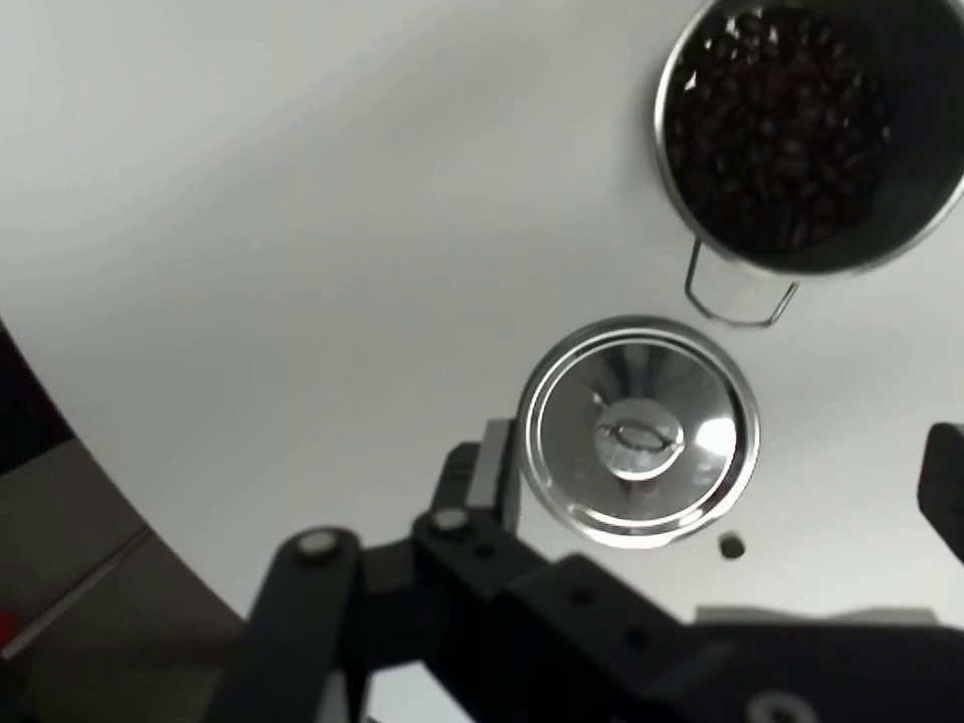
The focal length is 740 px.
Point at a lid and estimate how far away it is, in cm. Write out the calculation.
Position in the image: (639, 405)
Edges: (539, 366), (736, 497)
Span in the image = √((736 - 539)² + (497 - 366)²) = 237 px
Physical span ≈ 10.3 cm
Depth = focal length · physical span / span in the image = 740 · 10.3 / 237 = 32.2 cm
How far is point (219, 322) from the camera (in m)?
0.309
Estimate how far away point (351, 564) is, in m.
0.102
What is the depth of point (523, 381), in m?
0.311
